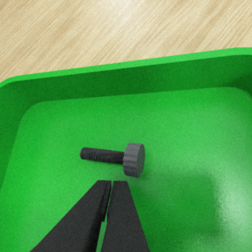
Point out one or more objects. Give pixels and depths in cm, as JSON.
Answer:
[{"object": "bolt", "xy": [130, 159], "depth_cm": 10.1}, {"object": "tray", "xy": [188, 134], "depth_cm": 11.5}]

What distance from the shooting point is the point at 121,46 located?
161 millimetres

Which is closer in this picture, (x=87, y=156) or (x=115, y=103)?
(x=87, y=156)

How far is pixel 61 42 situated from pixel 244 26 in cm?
15.5

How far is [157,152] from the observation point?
11.7 cm

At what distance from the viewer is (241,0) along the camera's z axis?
0.142m

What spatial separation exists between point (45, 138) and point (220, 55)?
0.128 metres

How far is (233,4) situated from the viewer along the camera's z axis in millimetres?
143

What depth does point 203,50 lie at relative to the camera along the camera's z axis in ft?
0.448

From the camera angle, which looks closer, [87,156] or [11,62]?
[87,156]

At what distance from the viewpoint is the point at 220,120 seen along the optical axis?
113 millimetres

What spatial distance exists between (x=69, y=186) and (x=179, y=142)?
0.076 meters

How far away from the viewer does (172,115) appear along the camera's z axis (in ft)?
0.402

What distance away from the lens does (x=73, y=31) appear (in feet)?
0.607

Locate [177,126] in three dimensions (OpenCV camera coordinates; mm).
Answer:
(33, 0, 119)

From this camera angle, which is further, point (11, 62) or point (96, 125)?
point (11, 62)

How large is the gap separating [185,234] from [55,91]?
0.124 m

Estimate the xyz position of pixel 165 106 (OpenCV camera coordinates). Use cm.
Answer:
(2.6, -1.3, 12.6)
